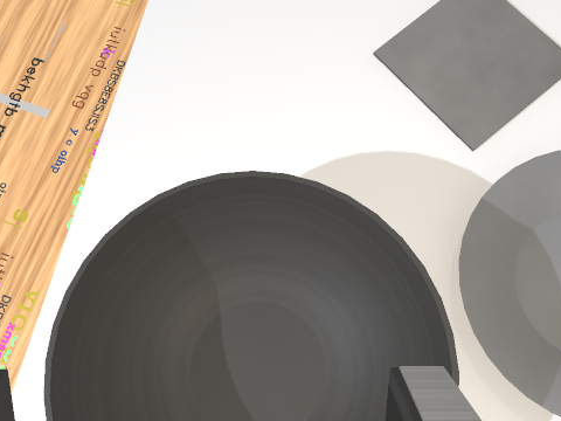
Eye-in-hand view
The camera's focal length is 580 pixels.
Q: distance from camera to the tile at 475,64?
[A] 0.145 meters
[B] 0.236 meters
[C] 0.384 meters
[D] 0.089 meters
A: [C]
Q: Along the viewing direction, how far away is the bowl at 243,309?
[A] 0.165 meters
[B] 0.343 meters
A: [B]
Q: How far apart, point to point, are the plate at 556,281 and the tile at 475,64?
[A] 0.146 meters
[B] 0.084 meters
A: [A]
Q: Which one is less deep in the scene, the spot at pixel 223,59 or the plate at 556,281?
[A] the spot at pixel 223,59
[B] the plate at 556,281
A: [B]
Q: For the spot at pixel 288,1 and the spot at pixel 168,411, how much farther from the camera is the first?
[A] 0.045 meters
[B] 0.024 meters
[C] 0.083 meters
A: [C]
